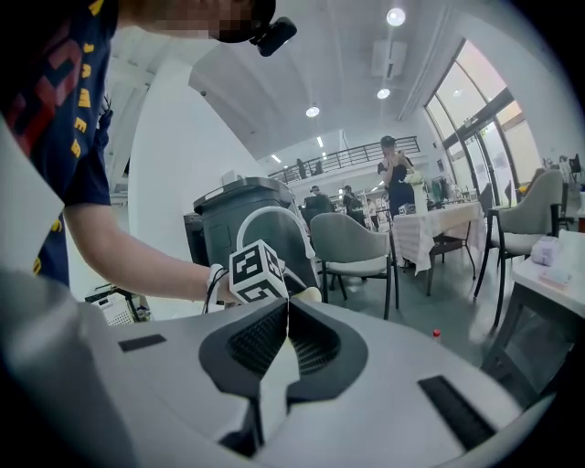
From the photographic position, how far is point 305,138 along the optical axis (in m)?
4.998

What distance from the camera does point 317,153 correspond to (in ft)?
17.115

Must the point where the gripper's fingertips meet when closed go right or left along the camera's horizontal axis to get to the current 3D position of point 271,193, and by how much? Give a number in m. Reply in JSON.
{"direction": "left", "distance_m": 0.093}

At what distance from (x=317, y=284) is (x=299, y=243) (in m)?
0.384

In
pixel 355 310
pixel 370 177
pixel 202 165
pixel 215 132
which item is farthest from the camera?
pixel 370 177

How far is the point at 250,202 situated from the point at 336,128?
6034 millimetres

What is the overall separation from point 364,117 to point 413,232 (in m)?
5.921

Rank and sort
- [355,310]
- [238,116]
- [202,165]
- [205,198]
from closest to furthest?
1. [205,198]
2. [355,310]
3. [202,165]
4. [238,116]

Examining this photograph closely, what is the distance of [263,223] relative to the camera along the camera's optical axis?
0.631m

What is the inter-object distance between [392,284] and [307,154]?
18.256 ft

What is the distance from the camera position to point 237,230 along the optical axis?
2.145 feet

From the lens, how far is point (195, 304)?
47.9 centimetres

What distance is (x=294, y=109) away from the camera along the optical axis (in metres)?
3.948

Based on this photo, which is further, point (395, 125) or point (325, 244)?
point (395, 125)

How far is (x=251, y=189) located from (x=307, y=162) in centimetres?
541.8

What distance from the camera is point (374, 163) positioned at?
4.706m

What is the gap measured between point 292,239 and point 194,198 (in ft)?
5.135

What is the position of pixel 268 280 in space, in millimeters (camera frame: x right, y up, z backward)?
(-31, -65, -179)

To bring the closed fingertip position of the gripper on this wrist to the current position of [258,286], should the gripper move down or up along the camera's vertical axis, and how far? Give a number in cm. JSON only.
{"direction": "down", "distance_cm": 2.3}

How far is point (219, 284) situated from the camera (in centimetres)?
20.8

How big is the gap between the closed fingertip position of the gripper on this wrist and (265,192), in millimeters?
601

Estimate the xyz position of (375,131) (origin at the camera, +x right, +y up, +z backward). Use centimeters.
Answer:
(345.6, 414.8, -445.2)

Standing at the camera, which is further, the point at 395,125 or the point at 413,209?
the point at 395,125

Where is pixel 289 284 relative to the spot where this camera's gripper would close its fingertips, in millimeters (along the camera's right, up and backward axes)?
(2, -73, -209)

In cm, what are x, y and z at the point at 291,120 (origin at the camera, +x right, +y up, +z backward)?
(-1.0, 411.9, -430.6)

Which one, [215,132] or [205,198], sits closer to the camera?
[205,198]

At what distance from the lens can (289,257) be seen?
2.169 feet
